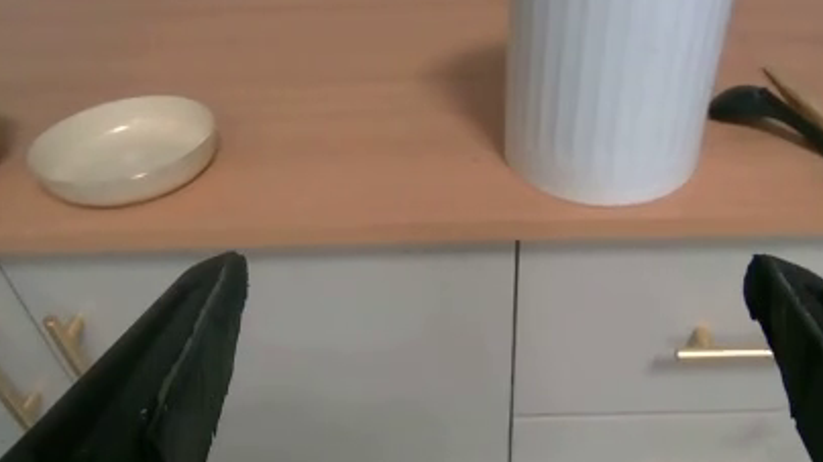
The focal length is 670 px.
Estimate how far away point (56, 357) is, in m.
0.514
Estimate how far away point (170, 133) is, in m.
0.499
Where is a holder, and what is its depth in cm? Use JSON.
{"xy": [622, 47], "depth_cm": 35.4}
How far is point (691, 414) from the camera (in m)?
0.562
